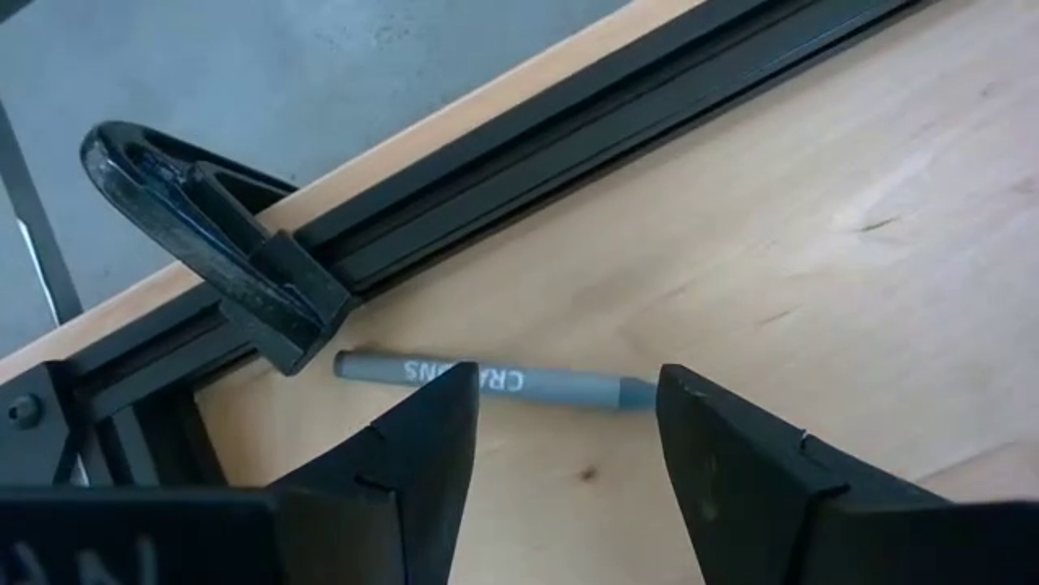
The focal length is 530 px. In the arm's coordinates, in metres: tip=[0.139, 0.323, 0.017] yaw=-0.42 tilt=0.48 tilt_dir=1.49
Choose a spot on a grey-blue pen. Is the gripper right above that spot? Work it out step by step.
Grey-blue pen: at (560, 387)
Going straight down, the gripper lands at: (580, 382)
Error right in the picture ≈ -0.006 m
Error up in the picture ≈ -0.002 m
Picture right, in the arm's axes = (cos(yaw), sin(yaw)) = (cos(-0.42), sin(-0.42)) = (0.913, -0.408)
Picture up, in the arm's axes = (-sin(yaw), cos(yaw)) = (0.408, 0.913)
Move = error right × picture right + error up × picture up = -0.006 × (0.913, -0.408) + (-0.002) × (0.408, 0.913) = (-0.006, 0.001) m
Goal = tip + move = (0.139, 0.323) + (-0.006, 0.001) = (0.133, 0.324) m
Distance to move = √((-0.006)² + 0.001²) = 0.006 m
Lined up (within 0.02 m)? 0.006 < 0.02, so yes
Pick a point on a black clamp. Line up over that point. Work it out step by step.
Black clamp: at (182, 192)
Going straight down, the gripper lands at: (580, 382)
Error right in the picture ≈ -0.090 m
Error up in the picture ≈ 0.044 m
Picture right, in the arm's axes = (cos(yaw), sin(yaw)) = (cos(-0.42), sin(-0.42)) = (0.913, -0.408)
Picture up, in the arm's axes = (-sin(yaw), cos(yaw)) = (0.408, 0.913)
Move = error right × picture right + error up × picture up = -0.090 × (0.913, -0.408) + 0.044 × (0.408, 0.913) = (-0.064, 0.077) m
Goal = tip + move = (0.139, 0.323) + (-0.064, 0.077) = (0.075, 0.400) m
Distance to move = √((-0.064)² + 0.077²) = 0.100 m
Already lined up (within 0.02 m)? 0.100 ≥ 0.02, so no
